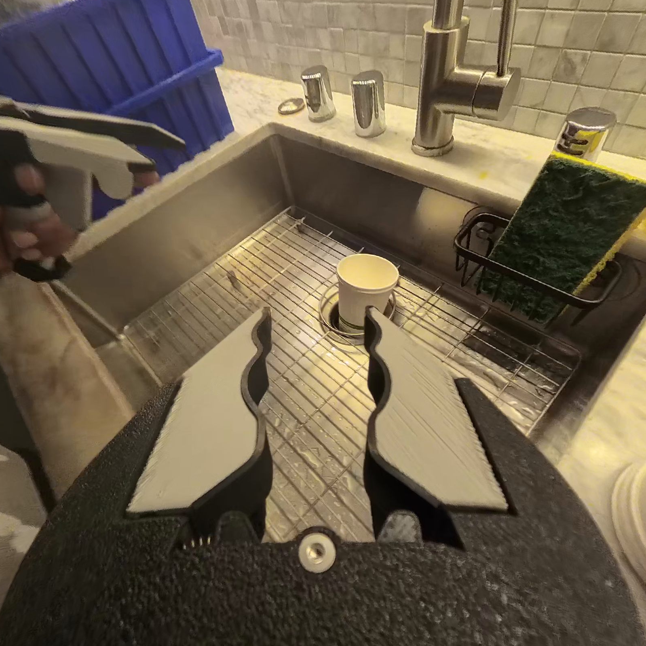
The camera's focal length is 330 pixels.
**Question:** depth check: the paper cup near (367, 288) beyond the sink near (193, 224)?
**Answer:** No.

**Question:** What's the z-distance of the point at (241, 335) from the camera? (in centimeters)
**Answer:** Looking through the camera, the point at (241, 335) is about 11.3 cm away.

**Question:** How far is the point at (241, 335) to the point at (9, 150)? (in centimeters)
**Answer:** The point at (241, 335) and the point at (9, 150) are 19.6 cm apart.

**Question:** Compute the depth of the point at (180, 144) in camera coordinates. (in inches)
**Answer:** From the lens, the point at (180, 144) is about 11.1 in away.

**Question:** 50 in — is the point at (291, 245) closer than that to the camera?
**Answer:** Yes.

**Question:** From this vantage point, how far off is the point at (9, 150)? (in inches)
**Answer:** The point at (9, 150) has a depth from the camera of 7.5 in.

